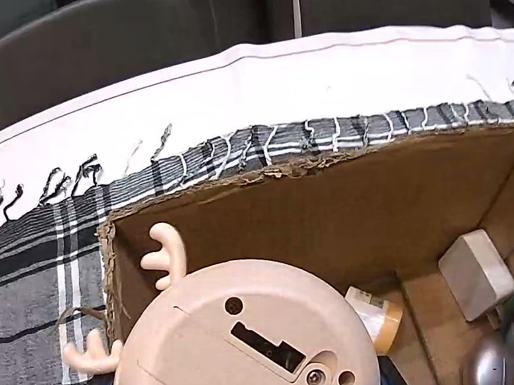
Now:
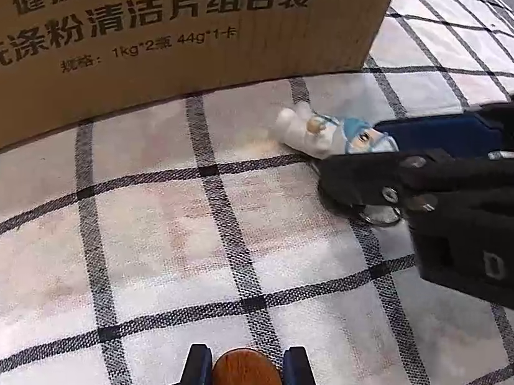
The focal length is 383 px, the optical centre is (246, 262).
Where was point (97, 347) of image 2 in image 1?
out of view
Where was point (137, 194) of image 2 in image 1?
out of view
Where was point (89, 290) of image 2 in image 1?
out of view
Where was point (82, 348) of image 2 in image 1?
out of view
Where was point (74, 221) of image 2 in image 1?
out of view
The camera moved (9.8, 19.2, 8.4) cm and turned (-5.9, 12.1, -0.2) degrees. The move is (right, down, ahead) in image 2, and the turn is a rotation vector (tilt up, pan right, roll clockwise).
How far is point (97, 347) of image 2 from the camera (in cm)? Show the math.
Same point in image 1: out of view, so can't triangulate
Estimated depth: about 12.6 cm
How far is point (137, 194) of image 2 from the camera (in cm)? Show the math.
Same point in image 1: out of view, so can't triangulate
Estimated depth: about 14.8 cm
